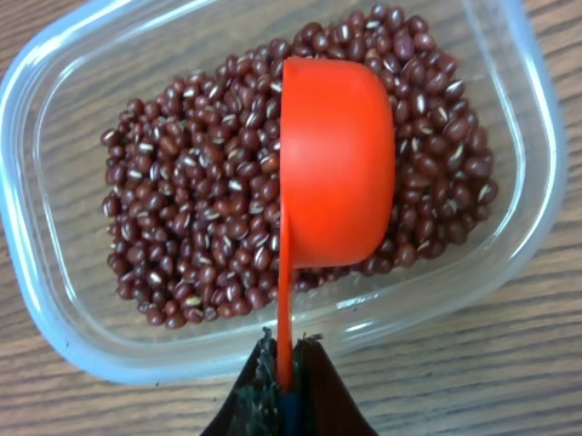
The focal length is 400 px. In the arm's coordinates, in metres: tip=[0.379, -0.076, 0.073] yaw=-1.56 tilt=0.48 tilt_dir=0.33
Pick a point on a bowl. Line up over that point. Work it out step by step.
Bowl: pixel (107, 55)
Where the gripper would land: (329, 300)
Gap right in the picture ≈ -0.114 m
Gap up in the picture ≈ 0.120 m
Picture right, in the arm's axes = (cos(yaw), sin(yaw)) = (cos(-1.56), sin(-1.56)) = (0.011, -1.000)
Picture up, in the arm's axes = (-sin(yaw), cos(yaw)) = (1.000, 0.011)
Move = gap right * picture right + gap up * picture up = -0.114 * (0.011, -1.000) + 0.120 * (1.000, 0.011) = (0.119, 0.115) m
New position = tip + move = (0.379, -0.076) + (0.119, 0.115) = (0.498, 0.039) m
Distance to move = sqrt(0.119^2 + 0.115^2) = 0.165 m
Already lined up (within 0.02 m)? 0.165 >= 0.02, so no
